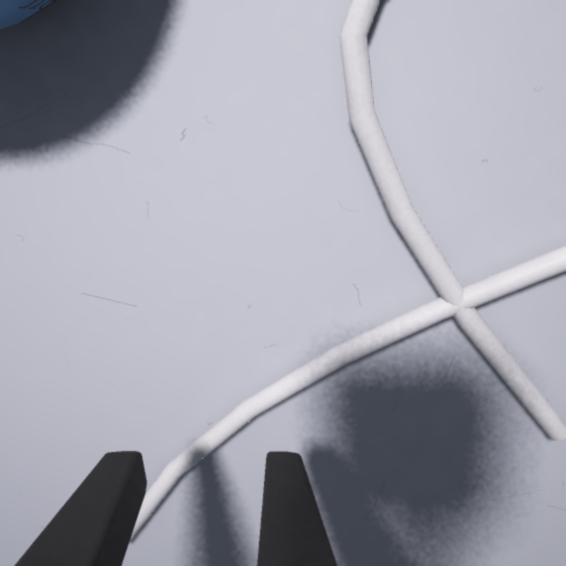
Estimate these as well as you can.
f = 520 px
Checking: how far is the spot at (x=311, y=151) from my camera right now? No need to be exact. 0.11 m
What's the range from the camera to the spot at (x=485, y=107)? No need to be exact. 0.10 m
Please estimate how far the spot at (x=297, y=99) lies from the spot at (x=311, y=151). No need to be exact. 0.01 m
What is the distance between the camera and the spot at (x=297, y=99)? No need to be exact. 0.10 m
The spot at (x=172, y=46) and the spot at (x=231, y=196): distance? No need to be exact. 0.03 m
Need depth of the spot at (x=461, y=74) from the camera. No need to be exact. 0.10 m
